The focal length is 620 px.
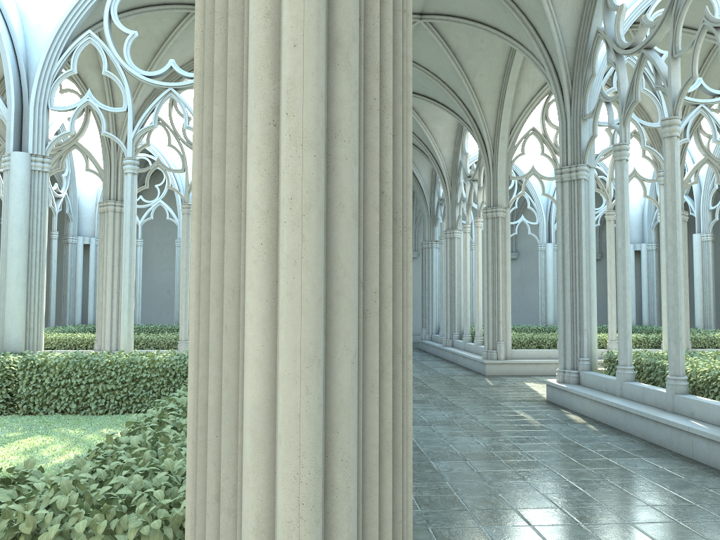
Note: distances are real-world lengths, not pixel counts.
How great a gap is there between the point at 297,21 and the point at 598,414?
8.66m

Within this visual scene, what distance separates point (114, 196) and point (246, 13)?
45.5 feet

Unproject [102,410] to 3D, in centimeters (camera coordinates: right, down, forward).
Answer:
(-370, 202, 896)

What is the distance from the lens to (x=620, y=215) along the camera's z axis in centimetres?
915

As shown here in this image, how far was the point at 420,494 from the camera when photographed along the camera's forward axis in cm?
551

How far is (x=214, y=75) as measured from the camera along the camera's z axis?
1917 mm

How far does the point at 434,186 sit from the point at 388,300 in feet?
70.8

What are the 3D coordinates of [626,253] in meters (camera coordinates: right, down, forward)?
(3.88, -0.24, 9.08)

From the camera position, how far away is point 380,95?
77.0 inches

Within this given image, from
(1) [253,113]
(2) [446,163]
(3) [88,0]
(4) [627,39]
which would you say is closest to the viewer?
(1) [253,113]

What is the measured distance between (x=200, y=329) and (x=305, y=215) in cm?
52

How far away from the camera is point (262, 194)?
5.84ft

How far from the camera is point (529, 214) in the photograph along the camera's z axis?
1126 inches

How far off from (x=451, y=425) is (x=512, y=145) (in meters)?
9.03

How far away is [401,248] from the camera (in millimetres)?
1977

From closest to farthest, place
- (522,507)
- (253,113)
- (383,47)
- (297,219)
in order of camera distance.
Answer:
(297,219)
(253,113)
(383,47)
(522,507)

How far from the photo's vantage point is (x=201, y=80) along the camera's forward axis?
1970 mm

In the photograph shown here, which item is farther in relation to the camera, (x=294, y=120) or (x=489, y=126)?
(x=489, y=126)

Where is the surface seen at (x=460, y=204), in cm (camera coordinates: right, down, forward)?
(313, -204, 1933)

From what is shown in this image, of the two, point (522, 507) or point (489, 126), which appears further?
point (489, 126)

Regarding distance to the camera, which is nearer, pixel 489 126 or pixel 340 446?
pixel 340 446

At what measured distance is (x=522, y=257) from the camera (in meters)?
28.4

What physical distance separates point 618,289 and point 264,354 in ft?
27.6
